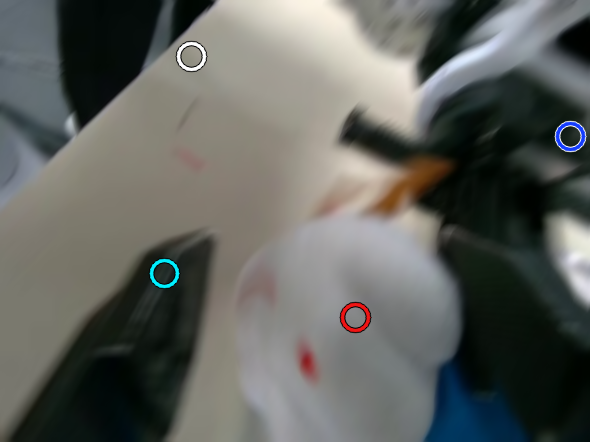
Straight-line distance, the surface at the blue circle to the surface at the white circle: 8.2 inches.
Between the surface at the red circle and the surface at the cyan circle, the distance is 1.7 inches.
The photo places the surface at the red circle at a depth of 3.2 inches.
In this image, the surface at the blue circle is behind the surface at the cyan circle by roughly 1.4 inches.
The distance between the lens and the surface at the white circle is 9.1 inches.
